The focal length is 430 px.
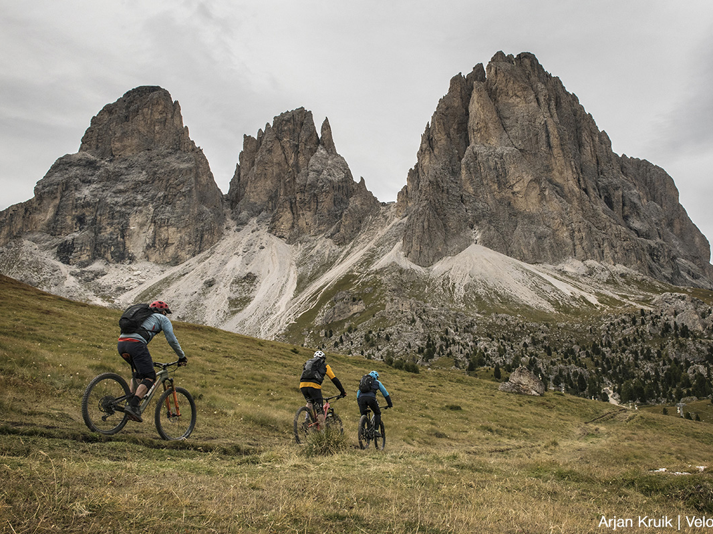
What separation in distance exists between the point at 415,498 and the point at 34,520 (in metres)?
5.84

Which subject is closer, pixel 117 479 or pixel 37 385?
pixel 117 479

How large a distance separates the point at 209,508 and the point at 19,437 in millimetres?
5788

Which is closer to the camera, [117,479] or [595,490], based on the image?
[117,479]

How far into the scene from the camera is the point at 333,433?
13987 millimetres

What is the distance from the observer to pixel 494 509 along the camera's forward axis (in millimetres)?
7555

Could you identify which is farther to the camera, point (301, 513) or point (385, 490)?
point (385, 490)

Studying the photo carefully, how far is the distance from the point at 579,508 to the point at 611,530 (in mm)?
1936

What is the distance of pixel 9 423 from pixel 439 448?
16.3 metres

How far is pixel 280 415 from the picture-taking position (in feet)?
63.7

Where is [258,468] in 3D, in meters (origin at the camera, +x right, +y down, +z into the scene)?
(-2.23, 4.61, 9.72)

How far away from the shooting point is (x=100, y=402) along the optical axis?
1105cm

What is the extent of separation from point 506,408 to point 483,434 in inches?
550

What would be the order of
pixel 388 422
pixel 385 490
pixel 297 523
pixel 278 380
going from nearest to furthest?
pixel 297 523, pixel 385 490, pixel 388 422, pixel 278 380

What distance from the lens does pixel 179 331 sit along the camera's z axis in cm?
4336

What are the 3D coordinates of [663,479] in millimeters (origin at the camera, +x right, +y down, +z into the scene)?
(8805, 6121, 12018)

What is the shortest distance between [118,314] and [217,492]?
5024 centimetres

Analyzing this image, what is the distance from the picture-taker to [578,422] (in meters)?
41.7

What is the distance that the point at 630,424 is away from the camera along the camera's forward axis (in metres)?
43.9

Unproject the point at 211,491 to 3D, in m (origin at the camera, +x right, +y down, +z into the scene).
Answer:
(-2.33, 3.63, 6.90)

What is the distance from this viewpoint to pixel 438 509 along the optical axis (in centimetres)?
738

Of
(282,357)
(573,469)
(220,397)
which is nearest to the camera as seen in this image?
(573,469)

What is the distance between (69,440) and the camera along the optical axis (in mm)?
9881
